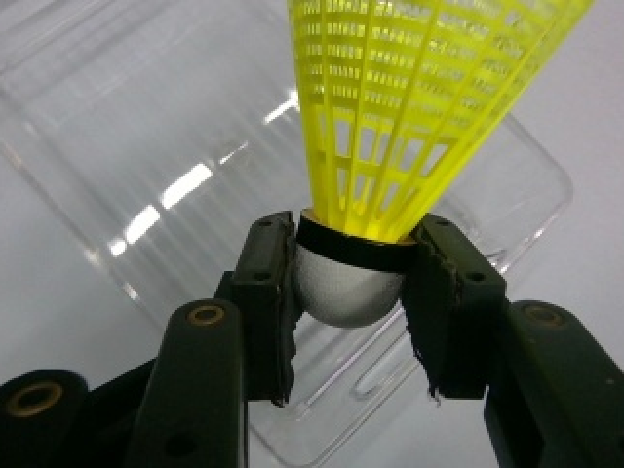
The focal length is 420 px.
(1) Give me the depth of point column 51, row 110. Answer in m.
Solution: 0.232 metres from the camera.
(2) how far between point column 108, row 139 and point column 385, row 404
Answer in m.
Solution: Around 0.208 metres.
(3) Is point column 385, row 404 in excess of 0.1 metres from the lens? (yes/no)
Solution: yes
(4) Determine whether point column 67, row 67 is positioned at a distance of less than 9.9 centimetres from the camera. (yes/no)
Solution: no
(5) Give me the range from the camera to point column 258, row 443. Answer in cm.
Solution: About 21.1 centimetres from the camera.
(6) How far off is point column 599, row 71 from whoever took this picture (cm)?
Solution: 27.4 centimetres.
